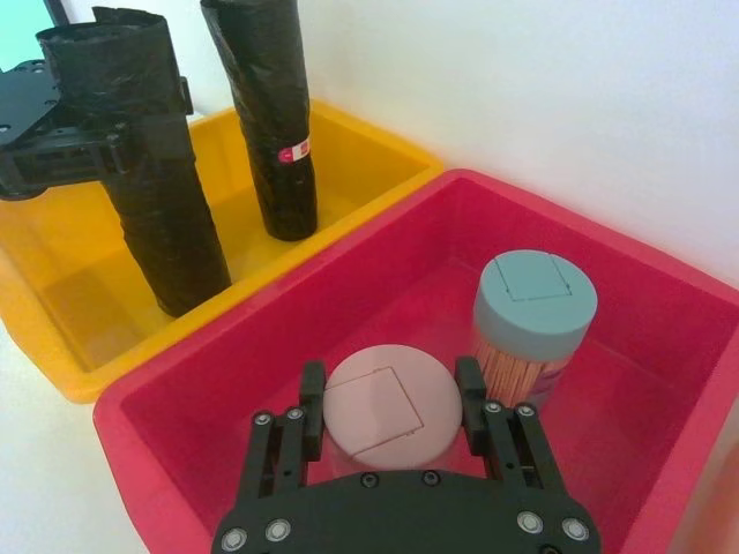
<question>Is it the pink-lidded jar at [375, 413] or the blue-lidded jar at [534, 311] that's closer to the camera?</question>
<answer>the pink-lidded jar</answer>
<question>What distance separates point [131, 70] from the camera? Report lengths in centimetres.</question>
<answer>18 centimetres</answer>
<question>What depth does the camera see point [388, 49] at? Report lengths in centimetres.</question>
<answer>29 centimetres</answer>
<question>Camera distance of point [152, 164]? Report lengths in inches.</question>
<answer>8 inches</answer>
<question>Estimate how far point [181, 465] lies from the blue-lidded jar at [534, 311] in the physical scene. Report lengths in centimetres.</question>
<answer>17 centimetres</answer>
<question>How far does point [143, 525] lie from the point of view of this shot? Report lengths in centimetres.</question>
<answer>14 centimetres</answer>
